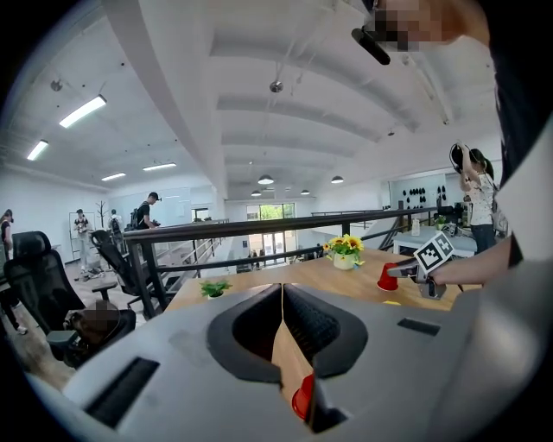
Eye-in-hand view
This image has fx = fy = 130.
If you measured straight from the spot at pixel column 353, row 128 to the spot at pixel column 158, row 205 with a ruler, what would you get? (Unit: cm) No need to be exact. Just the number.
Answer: 730
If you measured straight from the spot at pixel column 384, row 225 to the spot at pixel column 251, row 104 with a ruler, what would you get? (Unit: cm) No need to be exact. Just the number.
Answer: 507
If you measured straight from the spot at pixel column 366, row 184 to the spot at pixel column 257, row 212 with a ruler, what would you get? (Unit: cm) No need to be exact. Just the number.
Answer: 522
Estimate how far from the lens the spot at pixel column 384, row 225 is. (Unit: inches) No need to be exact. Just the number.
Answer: 137
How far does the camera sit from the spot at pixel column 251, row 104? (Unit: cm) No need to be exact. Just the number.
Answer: 245
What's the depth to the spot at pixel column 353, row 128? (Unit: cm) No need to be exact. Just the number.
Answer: 339
